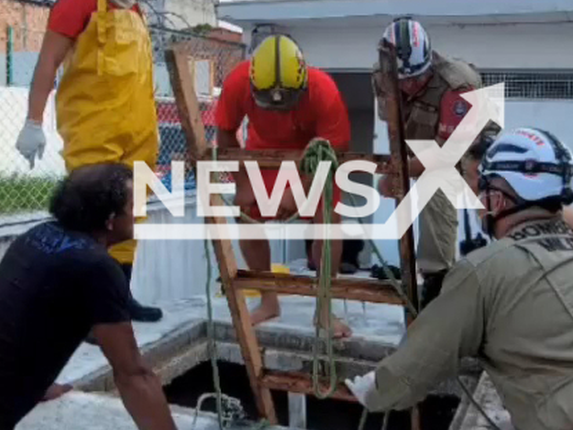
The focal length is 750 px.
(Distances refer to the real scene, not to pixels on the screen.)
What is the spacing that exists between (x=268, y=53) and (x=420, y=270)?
148 centimetres

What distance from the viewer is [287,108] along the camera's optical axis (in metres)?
4.02

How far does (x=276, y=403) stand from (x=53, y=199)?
3.26 meters

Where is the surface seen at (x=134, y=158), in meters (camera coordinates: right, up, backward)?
(-0.77, 0.29, -3.83)

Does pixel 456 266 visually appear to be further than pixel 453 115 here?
No

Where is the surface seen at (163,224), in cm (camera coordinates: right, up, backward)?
(-94, -7, -581)

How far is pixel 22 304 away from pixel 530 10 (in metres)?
5.07

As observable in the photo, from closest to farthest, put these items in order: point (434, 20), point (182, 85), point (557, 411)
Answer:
point (557, 411)
point (182, 85)
point (434, 20)

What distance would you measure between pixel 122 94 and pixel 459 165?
1.70 m

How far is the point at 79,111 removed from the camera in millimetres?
3640

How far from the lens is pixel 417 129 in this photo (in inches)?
154

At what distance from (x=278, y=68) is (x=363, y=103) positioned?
6.50 metres

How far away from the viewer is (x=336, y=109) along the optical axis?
4118 millimetres

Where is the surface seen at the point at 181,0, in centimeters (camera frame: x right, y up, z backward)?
(-303, 619, -2167)

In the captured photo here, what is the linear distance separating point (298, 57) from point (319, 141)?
123 cm

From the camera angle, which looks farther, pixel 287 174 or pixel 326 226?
pixel 287 174

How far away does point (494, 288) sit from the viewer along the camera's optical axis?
1979mm

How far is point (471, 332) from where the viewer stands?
2.03 m

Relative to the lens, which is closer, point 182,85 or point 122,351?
point 122,351

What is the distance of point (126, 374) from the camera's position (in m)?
2.45

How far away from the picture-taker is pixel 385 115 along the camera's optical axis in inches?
110

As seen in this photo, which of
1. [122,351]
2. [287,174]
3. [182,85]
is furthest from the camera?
[287,174]

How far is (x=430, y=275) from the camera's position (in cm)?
382
